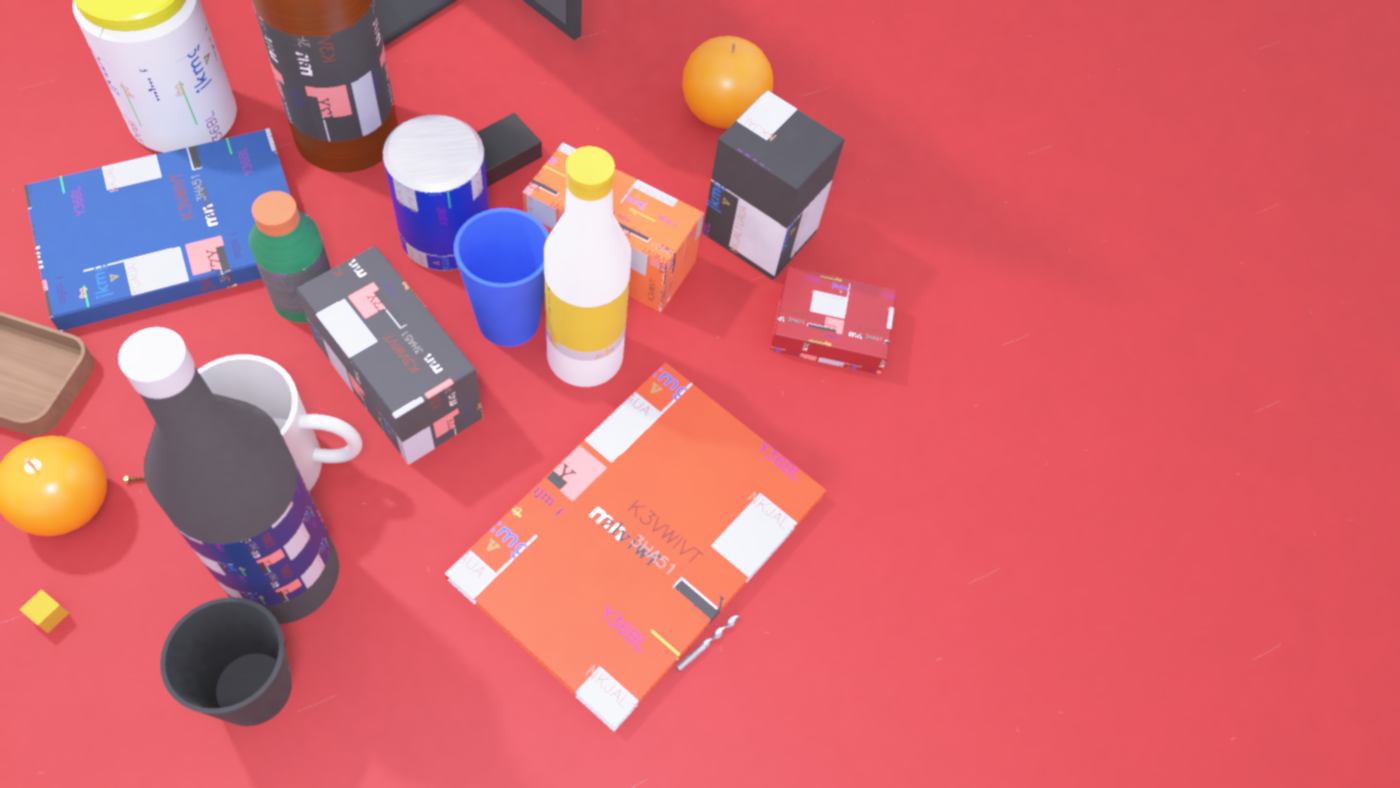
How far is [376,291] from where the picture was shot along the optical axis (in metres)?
0.856

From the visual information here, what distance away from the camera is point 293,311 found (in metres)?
0.909

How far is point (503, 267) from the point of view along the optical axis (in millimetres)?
922

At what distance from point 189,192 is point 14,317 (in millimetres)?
161

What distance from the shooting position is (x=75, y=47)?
1.034 metres

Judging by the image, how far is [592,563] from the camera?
0.840m

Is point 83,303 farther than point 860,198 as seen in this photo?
No

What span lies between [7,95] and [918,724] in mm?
903

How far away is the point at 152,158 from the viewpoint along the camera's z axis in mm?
961

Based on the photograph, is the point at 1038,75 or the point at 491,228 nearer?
the point at 491,228

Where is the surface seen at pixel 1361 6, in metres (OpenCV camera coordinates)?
(0.690, -0.404, 1.229)

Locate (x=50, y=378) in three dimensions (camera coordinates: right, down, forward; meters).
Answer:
(-0.484, -0.012, 0.877)

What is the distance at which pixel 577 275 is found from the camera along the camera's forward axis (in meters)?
0.795

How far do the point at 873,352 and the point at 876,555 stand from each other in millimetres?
162

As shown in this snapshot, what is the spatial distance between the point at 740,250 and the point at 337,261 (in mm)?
329

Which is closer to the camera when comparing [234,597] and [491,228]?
[234,597]

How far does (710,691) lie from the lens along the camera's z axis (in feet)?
2.680

